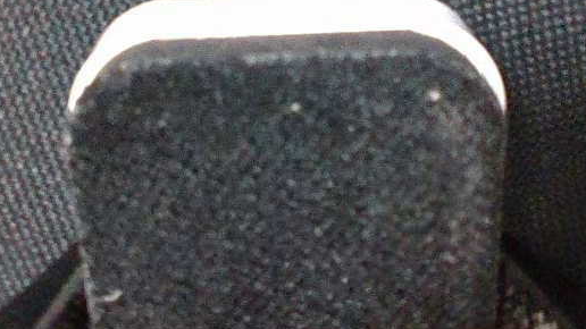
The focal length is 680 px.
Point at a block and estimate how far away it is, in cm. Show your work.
Pixel: (291, 175)
Edge pixels: (74, 183), (501, 183)
Size in the image = 501 − 74 = 427 px
Real size ≈ 5.5 cm
Distance = focal length × real size / size in the image = 680 × 5.5 / 427 = 8.8 cm
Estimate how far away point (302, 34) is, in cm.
8.4
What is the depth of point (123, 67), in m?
0.083
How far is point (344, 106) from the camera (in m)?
0.083
